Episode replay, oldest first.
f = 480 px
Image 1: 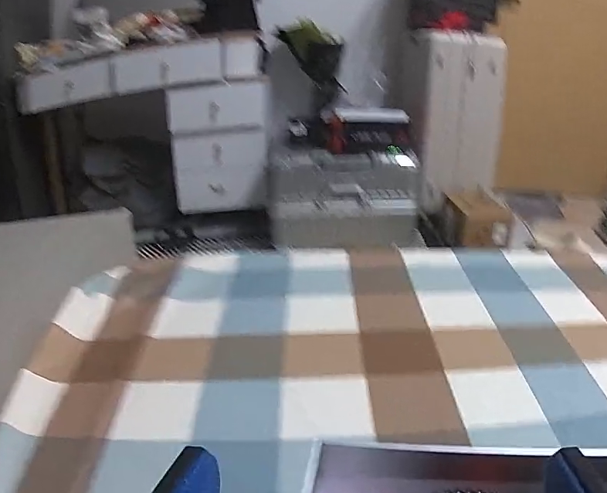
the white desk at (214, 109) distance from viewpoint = 159.5 centimeters
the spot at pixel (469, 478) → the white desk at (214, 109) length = 156.2 centimeters
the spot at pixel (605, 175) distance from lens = 213.1 centimeters
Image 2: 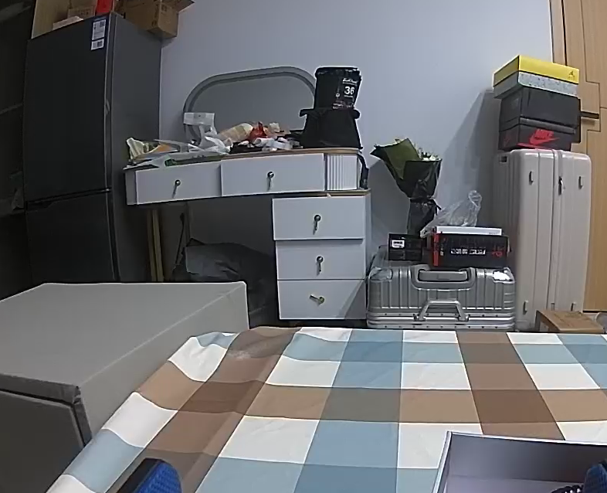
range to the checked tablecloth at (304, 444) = 32.3 centimeters
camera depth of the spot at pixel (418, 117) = 203.7 centimeters
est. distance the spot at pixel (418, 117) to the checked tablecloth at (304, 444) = 192.6 centimeters
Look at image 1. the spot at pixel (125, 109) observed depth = 197.1 centimeters
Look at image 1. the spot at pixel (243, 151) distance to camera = 166.5 centimeters
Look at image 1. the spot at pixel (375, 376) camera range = 35.3 centimeters
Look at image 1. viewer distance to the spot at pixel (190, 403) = 33.4 centimeters
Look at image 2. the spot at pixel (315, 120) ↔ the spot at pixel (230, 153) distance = 34.7 centimeters
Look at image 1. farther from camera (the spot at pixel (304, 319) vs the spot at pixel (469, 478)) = the spot at pixel (304, 319)
